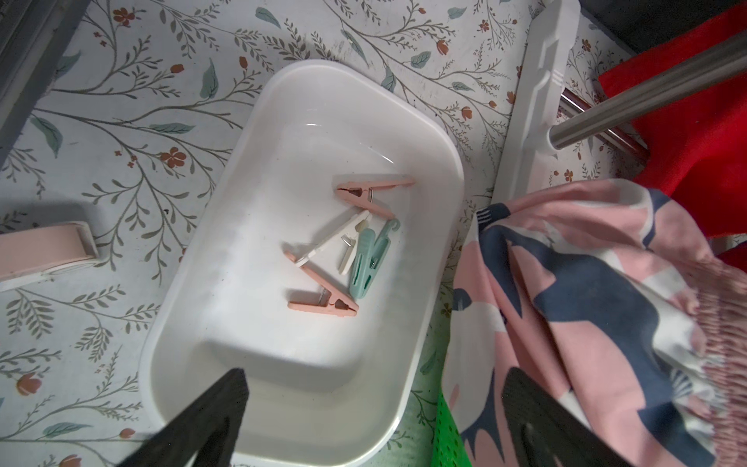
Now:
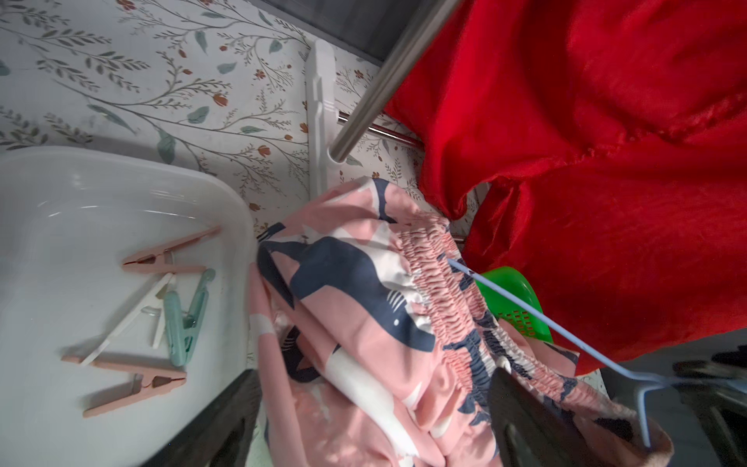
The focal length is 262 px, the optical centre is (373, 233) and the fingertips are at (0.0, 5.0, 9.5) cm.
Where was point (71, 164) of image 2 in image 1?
[341, 83]
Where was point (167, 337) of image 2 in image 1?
[353, 268]
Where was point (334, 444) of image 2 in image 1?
out of view
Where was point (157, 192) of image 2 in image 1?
[384, 130]
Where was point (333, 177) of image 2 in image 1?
[541, 166]
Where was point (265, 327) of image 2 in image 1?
[499, 324]
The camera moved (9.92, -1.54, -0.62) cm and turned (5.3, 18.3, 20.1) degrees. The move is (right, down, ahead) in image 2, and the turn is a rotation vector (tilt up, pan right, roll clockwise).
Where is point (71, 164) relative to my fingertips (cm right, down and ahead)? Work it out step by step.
In image 1: (341, 83)
Lens distortion: small
With the camera's turn undone = (341, 83) rotated by (-5.3, -18.3, -20.1) degrees = (203, 133)
Disparity in x = 203 − 71 = 132 px
Pixels from centre = 203 − 373 = -170 px
Depth = (focal length × move right − pixels from centre × move ahead) ÷ disparity = (262 × 9.92 − (-170) × (-0.62)) ÷ 132 = (2599.04 − 105.4) ÷ 132 = 2493.64 ÷ 132 = 18.9 cm
Right of the camera ≈ -21.8 cm
Down from the camera ≈ -4.7 cm
From the fingertips = (right, down, depth) − fingertips = (-21.8, -4.7, 18.9) − (0.0, 5.0, 9.5) = (-21.8, -9.7, 9.4) cm
Between the fingers? no
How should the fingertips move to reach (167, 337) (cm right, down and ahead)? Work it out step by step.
In image 1: (353, 268)
Lens distortion: small
With the camera's turn undone = (353, 268) rotated by (-5.3, -18.3, -20.1) degrees = (284, 317)
Disparity in x = 284 − 167 = 117 px
Pixels from centre = 284 − 373 = -89 px
Depth = (focal length × move right − pixels from centre × move ahead) ÷ disparity = (262 × 9.92 − (-89) × (-0.62)) ÷ 117 = (2599.04 − 55.18) ÷ 117 = 2543.86 ÷ 117 = 21.7 cm
Right of the camera ≈ -17.1 cm
Down from the camera ≈ 8.1 cm
From the fingertips = (right, down, depth) − fingertips = (-17.1, 8.1, 21.7) − (0.0, 5.0, 9.5) = (-17.1, 3.1, 12.2) cm
Between the fingers? no
